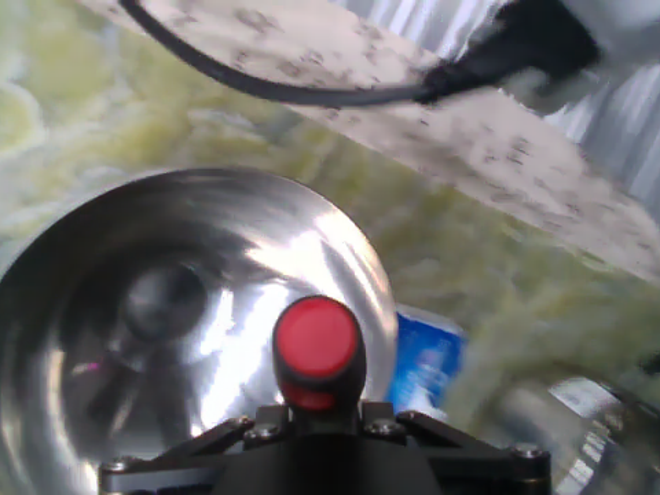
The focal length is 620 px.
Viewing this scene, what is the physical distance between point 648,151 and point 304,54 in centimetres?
38.7

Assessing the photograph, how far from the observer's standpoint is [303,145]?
0.513 meters

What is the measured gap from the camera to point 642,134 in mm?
634

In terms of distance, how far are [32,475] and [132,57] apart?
0.943 ft

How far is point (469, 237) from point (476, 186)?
50 millimetres

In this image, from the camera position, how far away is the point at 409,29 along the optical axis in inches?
20.48

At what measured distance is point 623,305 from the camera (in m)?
0.676

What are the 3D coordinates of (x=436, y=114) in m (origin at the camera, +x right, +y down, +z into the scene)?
(0.093, -0.116, 0.539)

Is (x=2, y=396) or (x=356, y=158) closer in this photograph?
(x=2, y=396)

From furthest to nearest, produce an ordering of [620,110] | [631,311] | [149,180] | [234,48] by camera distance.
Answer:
[631,311], [620,110], [234,48], [149,180]

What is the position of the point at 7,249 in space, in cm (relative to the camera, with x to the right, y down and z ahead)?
(-23.7, 0.1, 46.3)

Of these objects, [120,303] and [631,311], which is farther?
[631,311]

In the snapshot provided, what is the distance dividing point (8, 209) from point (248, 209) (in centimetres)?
18.6

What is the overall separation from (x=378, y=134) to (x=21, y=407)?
0.335m

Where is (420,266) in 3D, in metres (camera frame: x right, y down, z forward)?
(0.084, 0.017, 0.579)

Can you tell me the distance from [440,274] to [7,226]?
0.367 m

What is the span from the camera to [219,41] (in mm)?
450

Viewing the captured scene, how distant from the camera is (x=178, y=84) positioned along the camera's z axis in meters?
0.469

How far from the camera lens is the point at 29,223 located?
0.462 meters

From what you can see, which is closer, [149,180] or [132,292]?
[149,180]

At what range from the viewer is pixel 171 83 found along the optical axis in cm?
46.8

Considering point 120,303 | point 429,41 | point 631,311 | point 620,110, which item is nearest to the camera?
point 120,303

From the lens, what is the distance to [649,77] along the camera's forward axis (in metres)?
0.617
